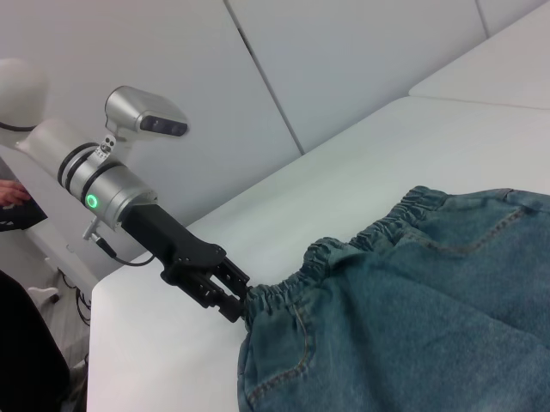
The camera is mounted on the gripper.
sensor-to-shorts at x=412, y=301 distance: 41 cm
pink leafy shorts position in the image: no pink leafy shorts in view
